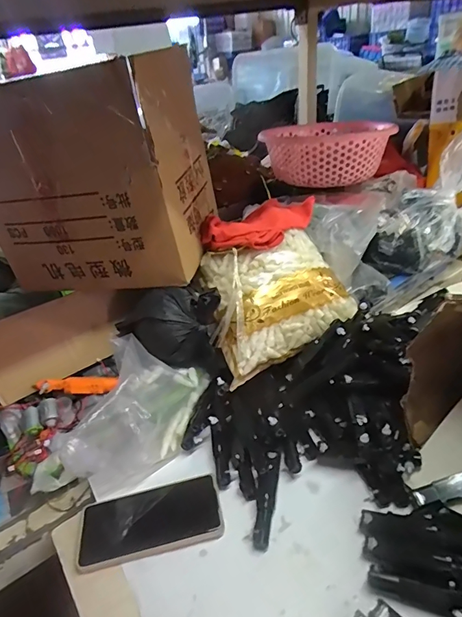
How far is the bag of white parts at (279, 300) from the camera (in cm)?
60.5
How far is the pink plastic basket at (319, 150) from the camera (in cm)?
89.5
